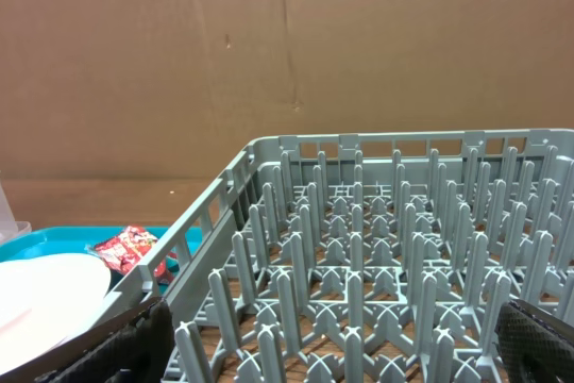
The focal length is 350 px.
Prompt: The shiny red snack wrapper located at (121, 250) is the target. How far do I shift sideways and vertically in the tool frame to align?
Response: left 25.6cm; down 16.4cm

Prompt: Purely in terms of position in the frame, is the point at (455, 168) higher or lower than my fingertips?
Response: higher

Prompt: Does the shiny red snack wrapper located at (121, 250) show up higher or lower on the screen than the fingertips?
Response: higher

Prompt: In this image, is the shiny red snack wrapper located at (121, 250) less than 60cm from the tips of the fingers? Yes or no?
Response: yes

